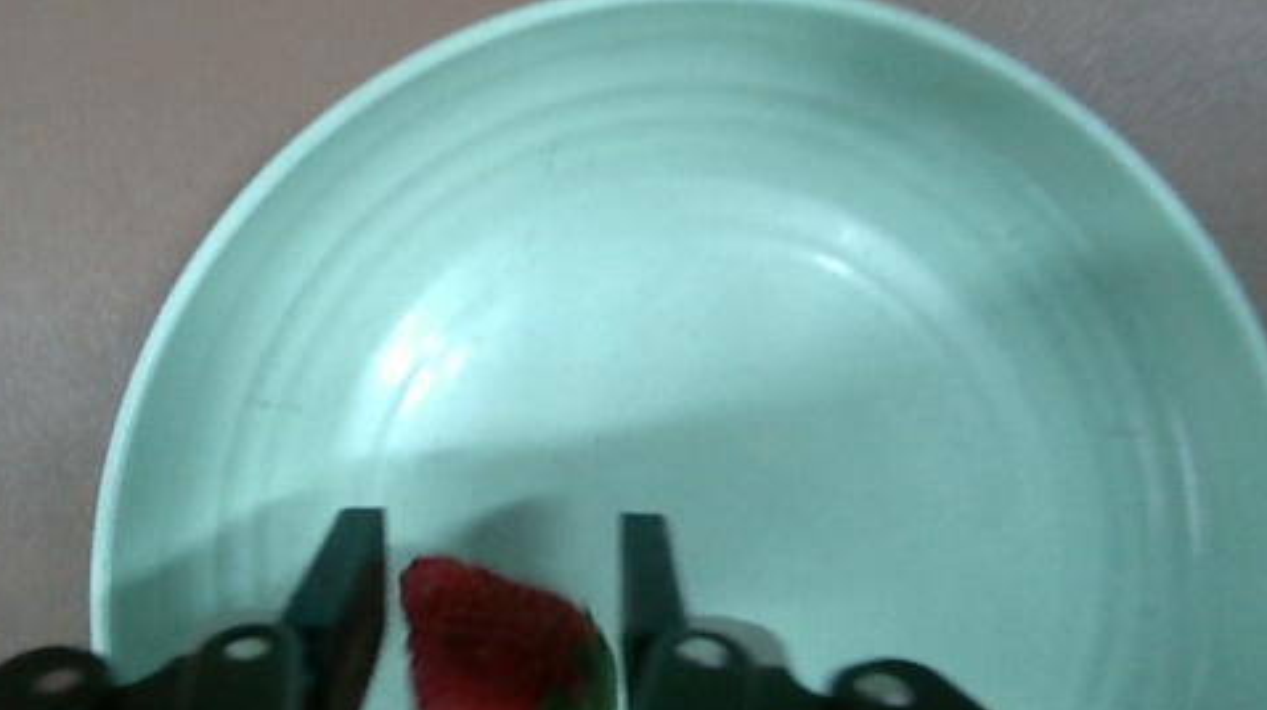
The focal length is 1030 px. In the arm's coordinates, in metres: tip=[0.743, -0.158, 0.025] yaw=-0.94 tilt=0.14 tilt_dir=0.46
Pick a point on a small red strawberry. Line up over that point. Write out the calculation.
Small red strawberry: pixel (502, 671)
Spot straight below the gripper: (500, 608)
Offset right in the image ≈ 0.002 m
Offset up in the image ≈ -0.001 m
Image right, in the arm's axes = (cos(yaw), sin(yaw)) = (cos(-0.94), sin(-0.94)) = (0.590, -0.808)
Image up, in the arm's axes = (-sin(yaw), cos(yaw)) = (0.808, 0.590)
Move = offset right × image right + offset up × image up = 0.002 × (0.590, -0.808) + (-0.001) × (0.808, 0.590) = (0.000, -0.002) m
Goal = tip + move = (0.743, -0.158) + (0.000, -0.002) = (0.743, -0.160) m
Length of the move = √(0.000² + (-0.002)²) = 0.002 m
Already lined up (within 0.02 m)? 0.002 < 0.02, so yes
